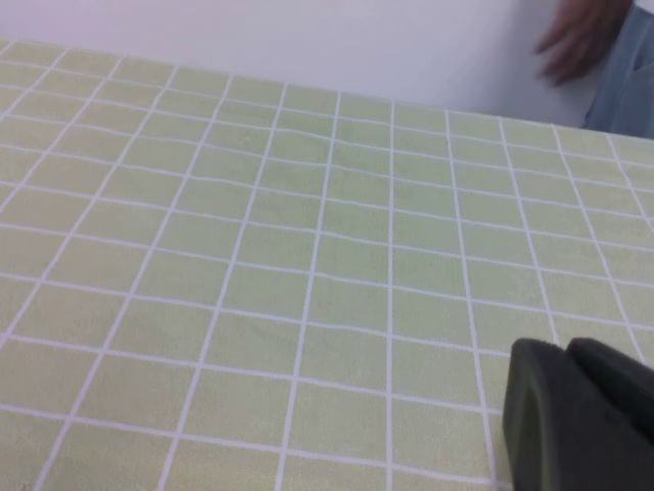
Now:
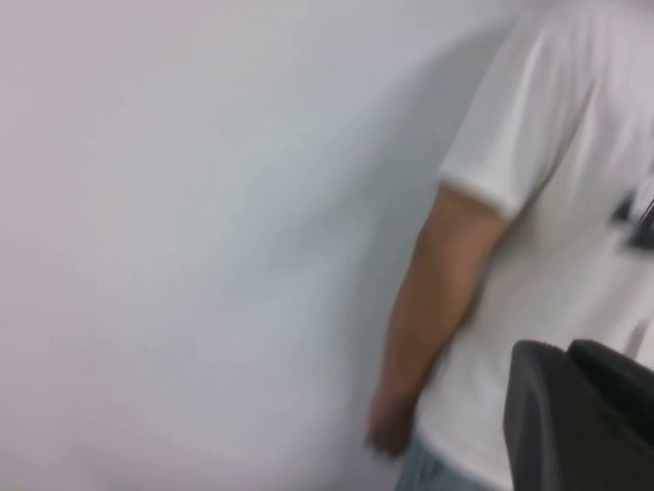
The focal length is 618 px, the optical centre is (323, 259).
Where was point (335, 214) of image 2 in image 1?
out of view
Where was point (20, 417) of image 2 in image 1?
[138, 30]
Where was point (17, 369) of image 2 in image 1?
out of view
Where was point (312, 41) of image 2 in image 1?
out of view
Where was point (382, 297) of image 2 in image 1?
out of view
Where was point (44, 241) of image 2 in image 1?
out of view
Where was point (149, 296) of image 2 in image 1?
out of view
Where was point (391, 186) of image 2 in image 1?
out of view
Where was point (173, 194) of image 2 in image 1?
out of view
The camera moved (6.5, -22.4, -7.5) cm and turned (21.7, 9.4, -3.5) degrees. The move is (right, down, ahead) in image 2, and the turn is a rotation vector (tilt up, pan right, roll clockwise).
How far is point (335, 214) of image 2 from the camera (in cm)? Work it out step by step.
Match in image 1: out of view, so can't triangulate
Depth by eye ~ 79.9 cm
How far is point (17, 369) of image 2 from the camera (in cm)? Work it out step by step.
Match in image 1: out of view, so can't triangulate
Depth by eye ~ 84.4 cm
